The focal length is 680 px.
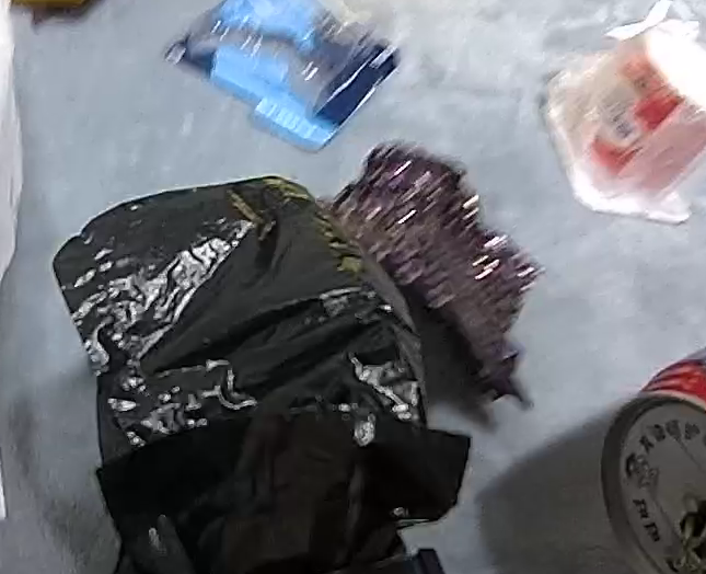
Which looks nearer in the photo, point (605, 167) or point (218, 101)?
point (218, 101)

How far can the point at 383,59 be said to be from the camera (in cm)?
27.2

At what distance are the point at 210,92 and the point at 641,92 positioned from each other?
0.163m

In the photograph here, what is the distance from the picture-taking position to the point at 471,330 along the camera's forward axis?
6.50 inches

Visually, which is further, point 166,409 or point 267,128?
point 267,128

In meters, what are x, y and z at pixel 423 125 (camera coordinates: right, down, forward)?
(0.028, -0.064, 0.260)

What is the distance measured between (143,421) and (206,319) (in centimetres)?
1.9

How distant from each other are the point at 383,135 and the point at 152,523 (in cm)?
19.3

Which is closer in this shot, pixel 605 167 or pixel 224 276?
pixel 224 276

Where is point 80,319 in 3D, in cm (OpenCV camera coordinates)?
(-4.5, 0.4, 10.6)

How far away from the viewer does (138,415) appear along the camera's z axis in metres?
0.097

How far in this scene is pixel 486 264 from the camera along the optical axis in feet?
0.626

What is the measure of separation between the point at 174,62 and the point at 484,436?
0.575 ft

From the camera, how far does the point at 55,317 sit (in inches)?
7.09

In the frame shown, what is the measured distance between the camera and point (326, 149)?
9.42 inches

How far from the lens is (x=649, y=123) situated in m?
0.243

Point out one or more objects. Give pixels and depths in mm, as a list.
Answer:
- grey table (518,56): 307 mm

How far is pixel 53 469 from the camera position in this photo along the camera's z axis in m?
0.159
